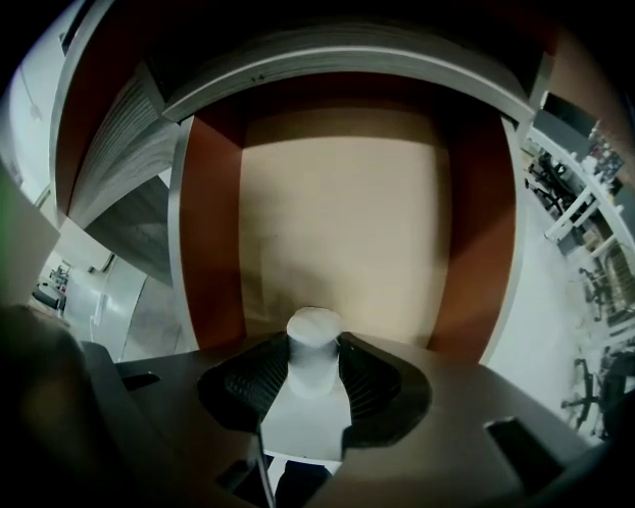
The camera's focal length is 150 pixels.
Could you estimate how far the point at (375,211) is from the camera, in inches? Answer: 3.5
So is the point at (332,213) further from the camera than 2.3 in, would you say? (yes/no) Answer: yes
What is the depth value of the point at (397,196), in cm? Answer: 8.6
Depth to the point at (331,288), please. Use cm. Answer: 10.1
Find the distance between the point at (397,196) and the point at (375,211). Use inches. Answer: 0.7
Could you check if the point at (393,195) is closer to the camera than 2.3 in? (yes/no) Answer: no
